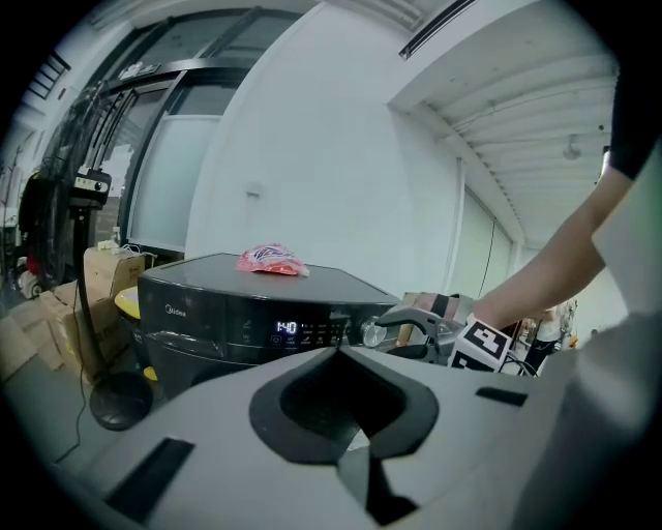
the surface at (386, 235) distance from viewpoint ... 116.2 cm
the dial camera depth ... 29.9 cm
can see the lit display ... Yes
